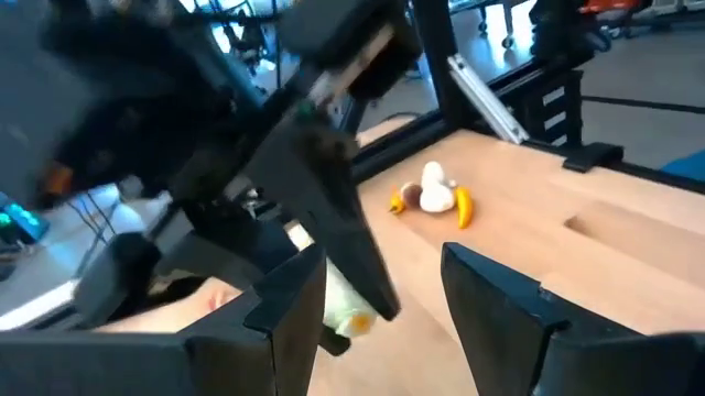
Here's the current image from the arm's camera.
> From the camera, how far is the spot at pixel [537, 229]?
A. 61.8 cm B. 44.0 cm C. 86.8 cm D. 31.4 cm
D. 31.4 cm
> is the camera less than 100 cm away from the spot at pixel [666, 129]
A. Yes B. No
B. No
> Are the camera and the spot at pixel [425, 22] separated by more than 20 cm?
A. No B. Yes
B. Yes
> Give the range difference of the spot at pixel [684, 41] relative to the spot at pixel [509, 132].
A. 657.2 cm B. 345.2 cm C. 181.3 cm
C. 181.3 cm
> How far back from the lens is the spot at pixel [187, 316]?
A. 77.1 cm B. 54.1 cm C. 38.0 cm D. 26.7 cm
C. 38.0 cm
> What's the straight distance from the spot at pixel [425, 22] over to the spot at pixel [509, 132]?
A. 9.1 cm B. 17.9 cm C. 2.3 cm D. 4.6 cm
B. 17.9 cm
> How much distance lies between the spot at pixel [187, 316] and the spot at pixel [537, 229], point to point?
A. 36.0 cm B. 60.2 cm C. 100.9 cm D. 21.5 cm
A. 36.0 cm
